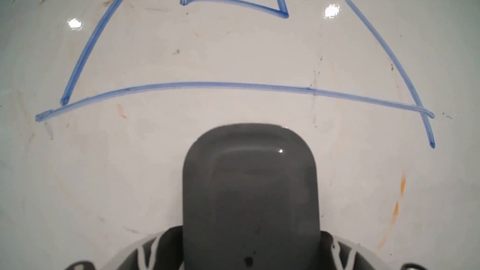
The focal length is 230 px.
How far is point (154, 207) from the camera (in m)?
0.113
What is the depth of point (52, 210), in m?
0.107
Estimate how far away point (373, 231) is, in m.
0.122
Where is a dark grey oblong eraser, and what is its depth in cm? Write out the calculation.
Location: (250, 200)
Endpoints: (183, 260), (318, 256)
Size in pixels = √((318 - 183)² + (260 - 256)²) = 135 px
Physical size ≈ 5.6 cm
Depth = focal length · physical size / size in pixels = 230 · 5.6 / 135 = 9.5 cm
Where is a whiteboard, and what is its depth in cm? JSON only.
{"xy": [401, 54], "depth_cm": 13.2}
